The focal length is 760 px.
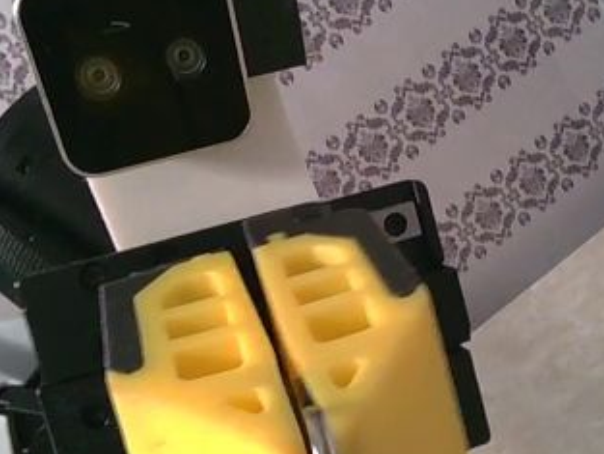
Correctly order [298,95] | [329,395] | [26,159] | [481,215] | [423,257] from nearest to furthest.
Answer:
[329,395] < [423,257] < [26,159] < [298,95] < [481,215]

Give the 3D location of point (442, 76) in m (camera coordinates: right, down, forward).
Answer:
(0.142, -0.151, 0.761)

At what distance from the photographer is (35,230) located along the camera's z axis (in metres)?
0.237

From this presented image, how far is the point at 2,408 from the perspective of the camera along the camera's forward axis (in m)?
0.278

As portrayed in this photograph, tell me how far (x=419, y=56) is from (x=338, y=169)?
0.137 metres

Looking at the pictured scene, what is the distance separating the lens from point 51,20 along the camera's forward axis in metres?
0.152

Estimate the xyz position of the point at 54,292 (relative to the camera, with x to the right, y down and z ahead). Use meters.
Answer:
(-0.054, 0.014, 0.168)

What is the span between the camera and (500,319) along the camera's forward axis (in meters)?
0.743

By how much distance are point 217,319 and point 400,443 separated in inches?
1.61

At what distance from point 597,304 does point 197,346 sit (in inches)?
23.83

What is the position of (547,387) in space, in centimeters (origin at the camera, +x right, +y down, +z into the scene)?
(20.1, 13.1, 61.0)

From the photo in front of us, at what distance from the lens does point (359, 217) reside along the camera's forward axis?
160 millimetres

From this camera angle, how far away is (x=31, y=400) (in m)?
0.274

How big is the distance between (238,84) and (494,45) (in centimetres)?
65.1

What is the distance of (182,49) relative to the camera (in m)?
0.161

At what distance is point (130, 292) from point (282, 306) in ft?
0.108

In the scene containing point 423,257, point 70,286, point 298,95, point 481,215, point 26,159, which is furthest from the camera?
point 481,215

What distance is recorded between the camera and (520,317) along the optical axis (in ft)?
2.373

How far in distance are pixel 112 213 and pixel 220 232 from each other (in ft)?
0.087

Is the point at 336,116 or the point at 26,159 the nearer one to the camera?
the point at 26,159

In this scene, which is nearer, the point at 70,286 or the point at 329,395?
the point at 329,395

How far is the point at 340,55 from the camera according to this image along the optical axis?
2.430 feet

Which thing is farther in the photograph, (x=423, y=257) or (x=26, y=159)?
(x=26, y=159)
